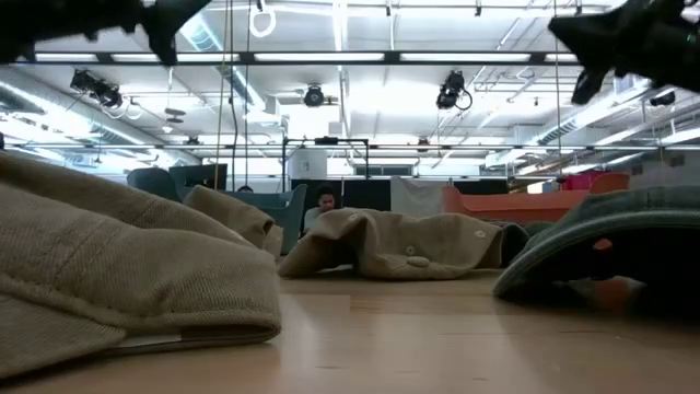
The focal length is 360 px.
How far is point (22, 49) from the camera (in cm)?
37.6
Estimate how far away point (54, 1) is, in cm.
36.1
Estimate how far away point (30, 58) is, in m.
0.388
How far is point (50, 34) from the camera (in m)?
0.385
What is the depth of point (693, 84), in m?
0.402
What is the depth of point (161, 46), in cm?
43.8
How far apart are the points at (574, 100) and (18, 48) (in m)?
0.662
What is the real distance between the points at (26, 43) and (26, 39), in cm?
0.4
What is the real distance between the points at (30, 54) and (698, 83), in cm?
73.6
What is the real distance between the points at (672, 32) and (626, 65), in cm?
4.8
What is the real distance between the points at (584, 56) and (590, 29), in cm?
3.3
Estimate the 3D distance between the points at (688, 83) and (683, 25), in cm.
6.5
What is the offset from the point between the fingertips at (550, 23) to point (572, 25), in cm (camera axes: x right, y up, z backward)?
1.5, -1.2, 1.9
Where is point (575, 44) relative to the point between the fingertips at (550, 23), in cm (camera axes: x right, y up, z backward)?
2.7, -2.8, 0.7
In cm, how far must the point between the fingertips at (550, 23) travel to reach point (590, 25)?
4.3
